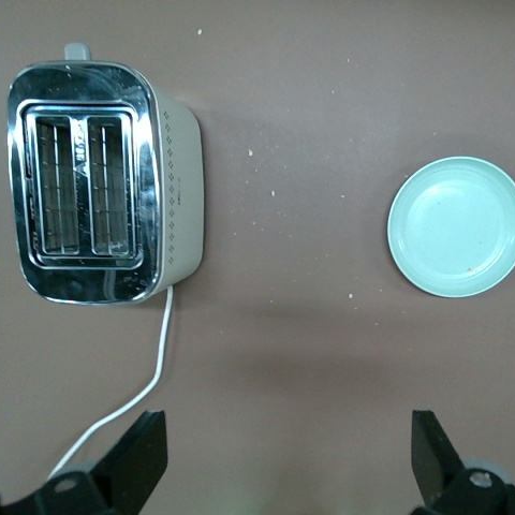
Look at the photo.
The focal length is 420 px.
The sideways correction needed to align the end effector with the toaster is 21.5 cm left.
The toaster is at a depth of 44.2 cm.
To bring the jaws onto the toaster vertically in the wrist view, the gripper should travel 13.9 cm up.
